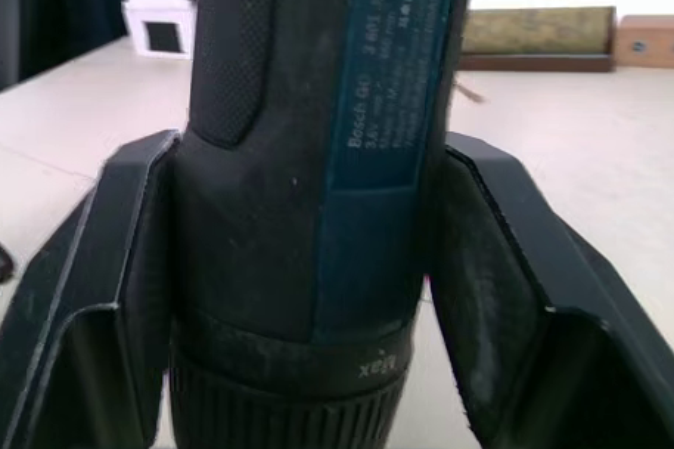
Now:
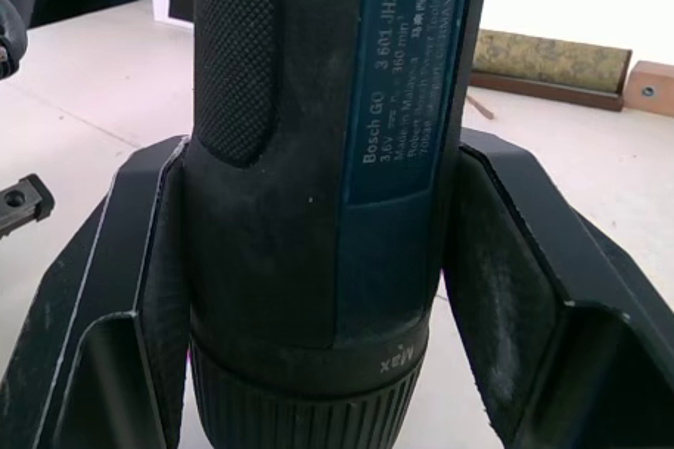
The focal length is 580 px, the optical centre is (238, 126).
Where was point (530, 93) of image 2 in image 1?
[517, 68]
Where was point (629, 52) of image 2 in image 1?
[611, 9]
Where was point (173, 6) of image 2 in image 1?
[153, 39]
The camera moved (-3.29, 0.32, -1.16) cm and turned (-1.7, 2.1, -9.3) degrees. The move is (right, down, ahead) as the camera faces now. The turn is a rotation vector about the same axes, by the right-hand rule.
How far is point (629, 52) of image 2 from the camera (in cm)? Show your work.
Same point in image 1: (611, 9)
Lens distortion: small
Without the rotation = (611, 9) rotated by (1.7, -2.1, 9.3) degrees = (598, 53)
Parallax in x = 598 − 629 = -31 px
Pixels from centre = 598 − 238 = 360 px
Depth = (focal length × move right − pixels from centre × move ahead) / parallax = (580 × (-3.29) − 360 × (-1.16)) / (-31) = (-1908.2 − (-417.6)) / (-31) = -1490.6 / (-31) = 48.1 cm
